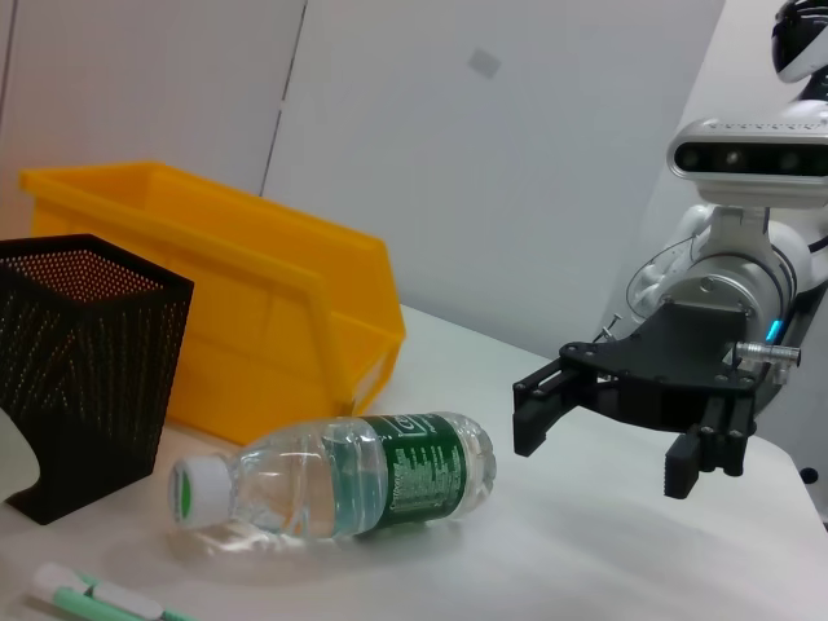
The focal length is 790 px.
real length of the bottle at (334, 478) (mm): 175
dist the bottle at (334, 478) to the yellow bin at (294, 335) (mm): 90
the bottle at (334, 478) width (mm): 56
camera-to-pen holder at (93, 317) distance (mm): 329
